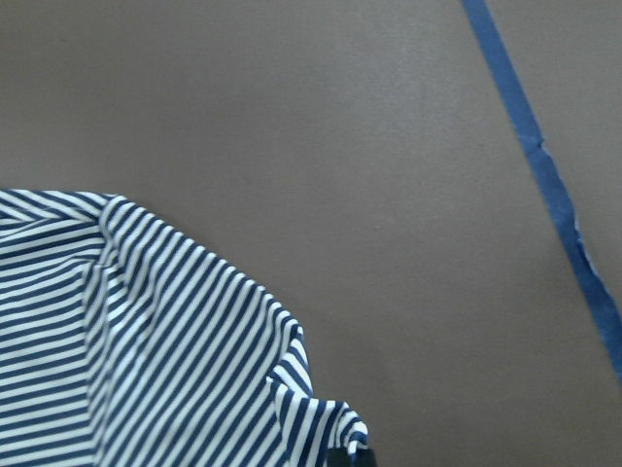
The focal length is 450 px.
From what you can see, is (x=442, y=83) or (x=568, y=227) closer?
(x=568, y=227)

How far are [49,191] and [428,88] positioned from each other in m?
0.20

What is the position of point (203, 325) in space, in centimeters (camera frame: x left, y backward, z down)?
(4.8, -20.0, 4.1)

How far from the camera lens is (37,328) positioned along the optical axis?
0.22 metres

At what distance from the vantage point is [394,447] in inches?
7.24

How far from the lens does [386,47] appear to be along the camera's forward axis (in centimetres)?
22.0

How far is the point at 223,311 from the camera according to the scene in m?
0.20

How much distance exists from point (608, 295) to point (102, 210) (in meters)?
0.23

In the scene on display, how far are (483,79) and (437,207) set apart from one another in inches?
2.54

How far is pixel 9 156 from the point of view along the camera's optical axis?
25.4 cm

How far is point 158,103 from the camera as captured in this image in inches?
9.46

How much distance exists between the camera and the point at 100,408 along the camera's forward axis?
7.88 inches

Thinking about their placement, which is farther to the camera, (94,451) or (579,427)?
(94,451)

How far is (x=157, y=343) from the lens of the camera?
0.20 metres

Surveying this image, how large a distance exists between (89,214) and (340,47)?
150 mm

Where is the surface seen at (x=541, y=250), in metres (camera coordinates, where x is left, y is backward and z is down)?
(-0.096, -0.187, 0.008)

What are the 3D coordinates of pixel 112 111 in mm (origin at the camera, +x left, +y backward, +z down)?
(109, -245, -66)

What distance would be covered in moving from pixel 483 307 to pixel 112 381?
6.49 inches

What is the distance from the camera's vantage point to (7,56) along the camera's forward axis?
268 millimetres
